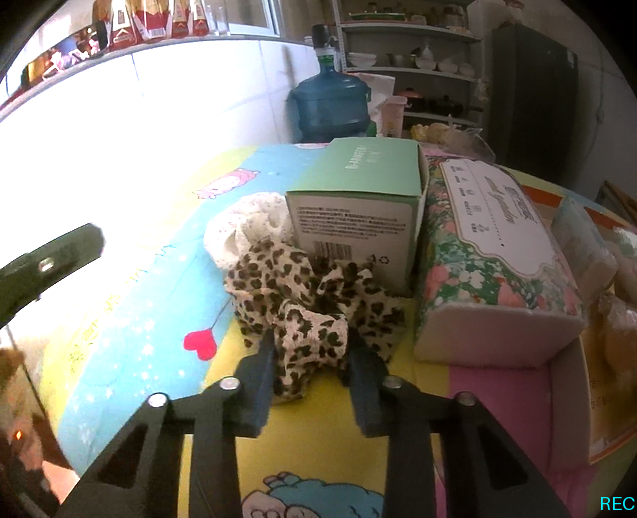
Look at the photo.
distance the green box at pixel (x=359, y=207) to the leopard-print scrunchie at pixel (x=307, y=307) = 5.4 centimetres
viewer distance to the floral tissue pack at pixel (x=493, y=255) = 7.7 centimetres
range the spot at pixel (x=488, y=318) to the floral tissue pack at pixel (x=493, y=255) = 2.6 centimetres
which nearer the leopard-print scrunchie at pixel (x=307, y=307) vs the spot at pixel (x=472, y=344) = The spot at pixel (x=472, y=344)
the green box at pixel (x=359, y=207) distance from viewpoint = 10.6 centimetres
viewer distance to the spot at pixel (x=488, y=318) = 6.9 centimetres
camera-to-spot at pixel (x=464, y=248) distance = 8.4 centimetres
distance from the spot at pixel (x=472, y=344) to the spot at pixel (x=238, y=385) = 9.2 centimetres
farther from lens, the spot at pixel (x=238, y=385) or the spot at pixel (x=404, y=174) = The spot at pixel (x=404, y=174)
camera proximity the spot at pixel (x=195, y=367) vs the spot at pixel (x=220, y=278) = The spot at pixel (x=195, y=367)
